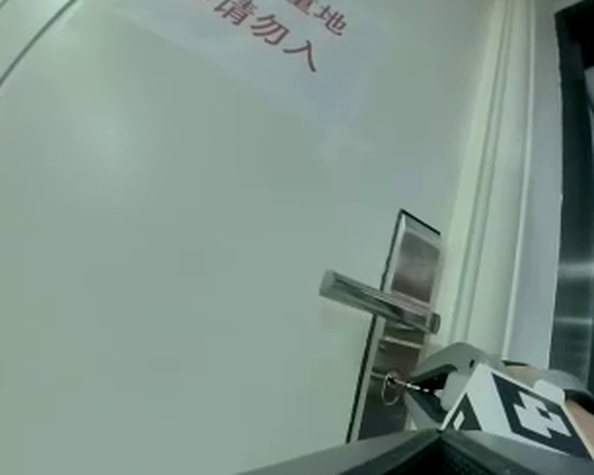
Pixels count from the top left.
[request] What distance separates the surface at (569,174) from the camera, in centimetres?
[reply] around 49.8 centimetres
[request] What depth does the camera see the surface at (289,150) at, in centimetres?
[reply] around 31.2 centimetres
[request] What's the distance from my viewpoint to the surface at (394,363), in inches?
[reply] around 11.5 inches
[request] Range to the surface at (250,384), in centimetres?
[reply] around 25.5 centimetres
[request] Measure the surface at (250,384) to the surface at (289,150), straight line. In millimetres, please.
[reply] around 223 millimetres
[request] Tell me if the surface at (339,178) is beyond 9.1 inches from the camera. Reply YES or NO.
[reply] YES
